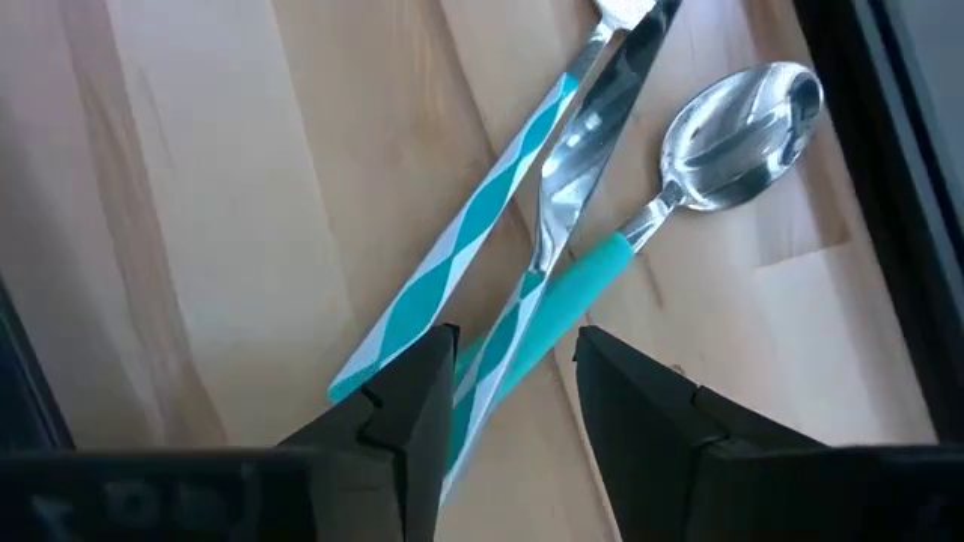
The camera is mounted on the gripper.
From the wrist cam's point of view, where is the spoon near 738,124 relative to the gripper's aim, horizontally and vertically?

Right: 71 mm, up: 45 mm

Is the solid teal handle near 565,303 positioned to the left or right of the gripper in this frame?

Right

